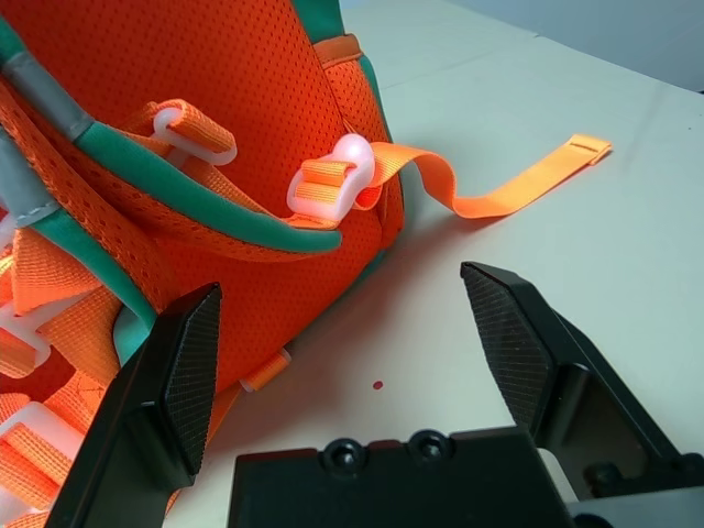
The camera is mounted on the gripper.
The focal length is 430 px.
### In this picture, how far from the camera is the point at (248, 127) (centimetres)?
About 17.3 cm.

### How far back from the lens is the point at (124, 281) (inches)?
About 4.2 in from the camera.

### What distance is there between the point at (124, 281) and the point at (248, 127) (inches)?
Close to 3.5 in.

